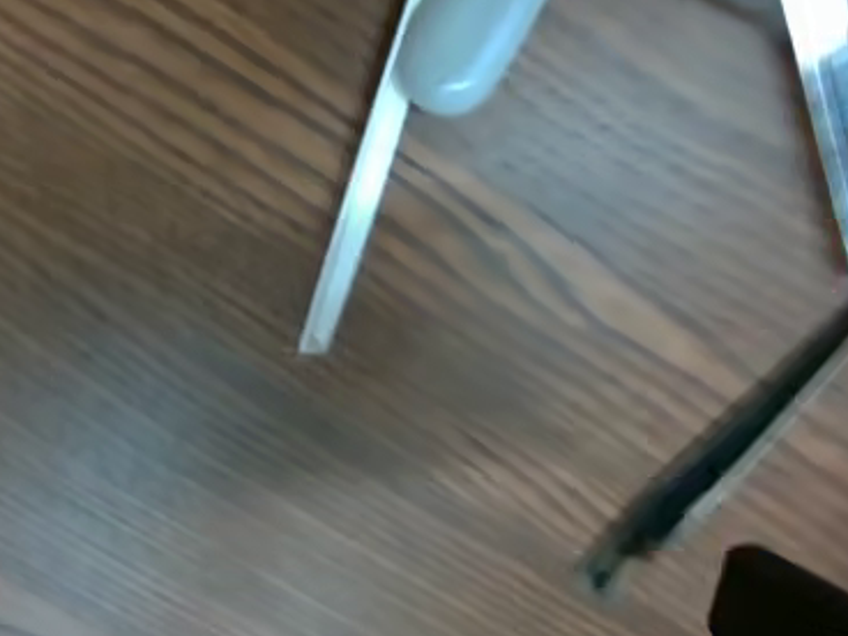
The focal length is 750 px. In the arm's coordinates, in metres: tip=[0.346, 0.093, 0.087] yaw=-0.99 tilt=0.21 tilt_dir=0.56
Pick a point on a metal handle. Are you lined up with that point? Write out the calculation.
Metal handle: at (353, 233)
Spot straight below the gripper: (350, 344)
Offset right in the picture ~ 0.001 m
Offset up in the picture ~ 0.028 m
Picture right, in the arm's axes = (cos(yaw), sin(yaw)) = (cos(-0.99), sin(-0.99)) = (0.549, -0.836)
Picture up, in the arm's axes = (-sin(yaw), cos(yaw)) = (0.836, 0.549)
Move = offset right * picture right + offset up * picture up = 0.001 * (0.549, -0.836) + 0.028 * (0.836, 0.549) = (0.024, 0.015) m
Goal = tip + move = (0.346, 0.093) + (0.024, 0.015) = (0.370, 0.108) m
Distance to move = sqrt(0.024**2 + 0.015**2) = 0.028 m
Lined up (within 0.02 m)? 0.028 >= 0.02, so no
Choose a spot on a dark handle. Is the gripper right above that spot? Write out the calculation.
Dark handle: at (722, 462)
Spot straight below the gripper: (350, 344)
Offset right in the picture ~ 0.099 m
Offset up in the picture ~ -0.031 m
Picture right, in the arm's axes = (cos(yaw), sin(yaw)) = (cos(-0.99), sin(-0.99)) = (0.549, -0.836)
Picture up, in the arm's axes = (-sin(yaw), cos(yaw)) = (0.836, 0.549)
Move = offset right * picture right + offset up * picture up = 0.099 * (0.549, -0.836) + (-0.031) * (0.836, 0.549) = (0.028, -0.100) m
Goal = tip + move = (0.346, 0.093) + (0.028, -0.100) = (0.374, -0.007) m
Distance to move = sqrt(0.028**2 + (-0.100)**2) = 0.104 m
Lined up (within 0.02 m)? 0.104 >= 0.02, so no
